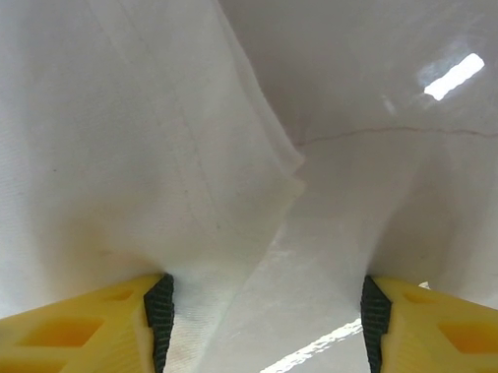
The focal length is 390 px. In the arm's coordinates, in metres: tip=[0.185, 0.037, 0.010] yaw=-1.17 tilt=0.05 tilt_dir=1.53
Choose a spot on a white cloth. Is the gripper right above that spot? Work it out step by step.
White cloth: at (121, 150)
Spot straight below the gripper: (268, 295)
Offset right in the picture ≈ -0.029 m
Offset up in the picture ≈ 0.038 m
Picture right, in the arm's axes = (cos(yaw), sin(yaw)) = (cos(-1.17), sin(-1.17)) = (0.390, -0.921)
Picture up, in the arm's axes = (-sin(yaw), cos(yaw)) = (0.921, 0.390)
Move = offset right · picture right + offset up · picture up = -0.029 · (0.390, -0.921) + 0.038 · (0.921, 0.390) = (0.024, 0.042) m
Target = tip + move = (0.185, 0.037) + (0.024, 0.042) = (0.209, 0.079) m
Length of the move = √(0.024² + 0.042²) = 0.048 m
Lined up (within 0.02 m)? 0.048 ≥ 0.02, so no
